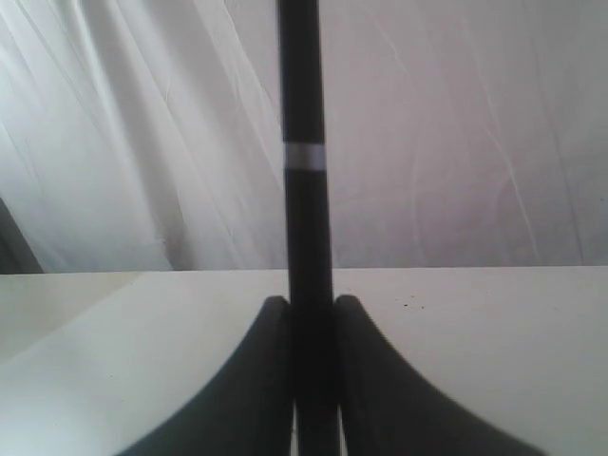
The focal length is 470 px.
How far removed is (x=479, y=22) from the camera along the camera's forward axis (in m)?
0.502

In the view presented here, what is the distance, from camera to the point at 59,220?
1468mm

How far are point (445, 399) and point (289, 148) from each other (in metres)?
0.056

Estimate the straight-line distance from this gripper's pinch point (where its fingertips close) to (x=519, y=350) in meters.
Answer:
0.316

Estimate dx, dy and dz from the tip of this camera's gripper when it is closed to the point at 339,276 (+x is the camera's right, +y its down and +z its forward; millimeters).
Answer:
(47, 59, 505)

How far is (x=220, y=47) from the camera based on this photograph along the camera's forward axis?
0.743 m

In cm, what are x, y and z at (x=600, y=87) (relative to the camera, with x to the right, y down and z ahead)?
(29.0, -11.7, 46.1)

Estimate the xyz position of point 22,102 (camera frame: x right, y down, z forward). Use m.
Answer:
(-0.757, -0.284, 1.273)

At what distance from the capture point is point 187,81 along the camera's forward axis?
2.710 ft

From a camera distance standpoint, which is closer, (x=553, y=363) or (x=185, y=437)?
(x=185, y=437)

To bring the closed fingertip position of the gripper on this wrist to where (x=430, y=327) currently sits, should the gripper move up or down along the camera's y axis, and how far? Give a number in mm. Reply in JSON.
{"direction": "down", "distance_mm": 80}

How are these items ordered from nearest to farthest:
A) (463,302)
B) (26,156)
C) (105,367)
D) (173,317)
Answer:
(463,302)
(105,367)
(173,317)
(26,156)

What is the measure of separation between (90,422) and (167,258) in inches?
25.52

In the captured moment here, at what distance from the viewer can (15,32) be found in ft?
3.705

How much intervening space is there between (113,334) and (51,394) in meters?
0.132

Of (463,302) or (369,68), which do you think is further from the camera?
(369,68)

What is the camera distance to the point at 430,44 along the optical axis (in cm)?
54.2

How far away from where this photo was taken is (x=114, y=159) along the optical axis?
1.099 m

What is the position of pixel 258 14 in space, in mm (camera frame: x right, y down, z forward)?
(-63, -275, 671)

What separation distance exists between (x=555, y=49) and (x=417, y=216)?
10.41 inches

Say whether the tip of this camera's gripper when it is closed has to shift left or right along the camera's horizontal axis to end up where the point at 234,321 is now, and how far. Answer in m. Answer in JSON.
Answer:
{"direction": "left", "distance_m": 0.092}

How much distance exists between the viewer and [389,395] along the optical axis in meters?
0.074

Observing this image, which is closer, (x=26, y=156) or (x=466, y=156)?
(x=466, y=156)

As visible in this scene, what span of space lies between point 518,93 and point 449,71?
0.079 m

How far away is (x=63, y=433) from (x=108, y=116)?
707mm

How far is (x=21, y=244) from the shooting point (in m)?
1.813

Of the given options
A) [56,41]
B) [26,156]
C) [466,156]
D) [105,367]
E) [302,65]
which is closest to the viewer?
[302,65]
